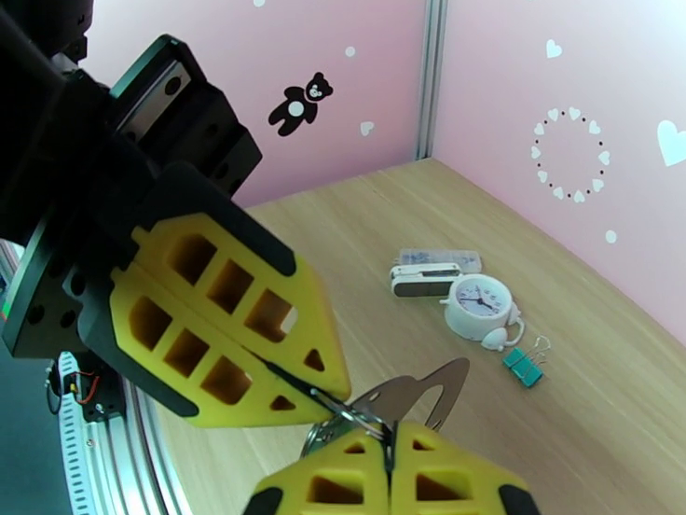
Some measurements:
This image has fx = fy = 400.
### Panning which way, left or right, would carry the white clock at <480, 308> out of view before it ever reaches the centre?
Left.

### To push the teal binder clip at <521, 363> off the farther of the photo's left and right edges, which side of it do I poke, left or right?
Right.

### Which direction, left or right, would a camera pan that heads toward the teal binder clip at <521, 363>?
Right.

